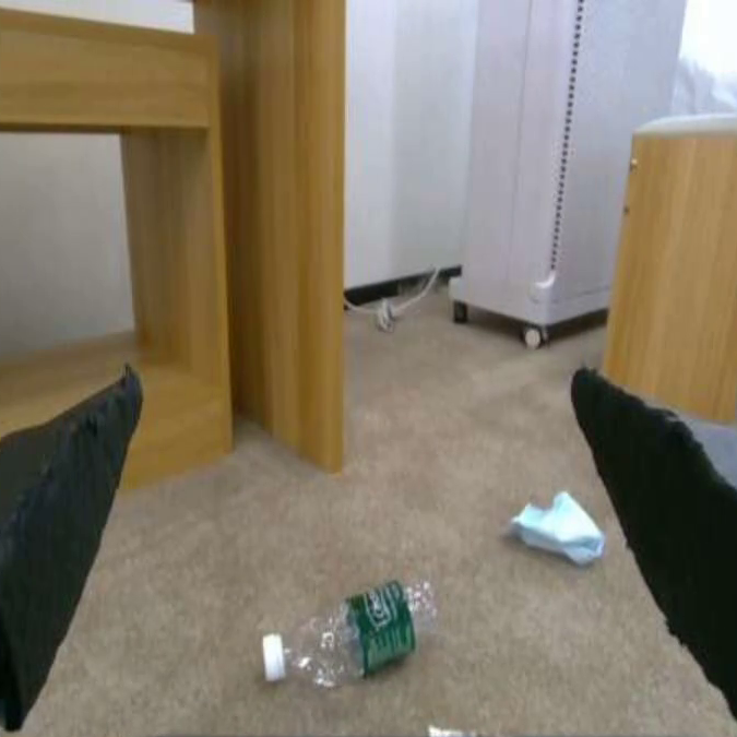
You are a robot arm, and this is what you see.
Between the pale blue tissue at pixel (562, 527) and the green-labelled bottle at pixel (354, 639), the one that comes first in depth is the green-labelled bottle.
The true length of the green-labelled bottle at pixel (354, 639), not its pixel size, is 15.2 cm.
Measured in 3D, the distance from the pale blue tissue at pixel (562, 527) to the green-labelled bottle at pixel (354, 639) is 25.3 cm.
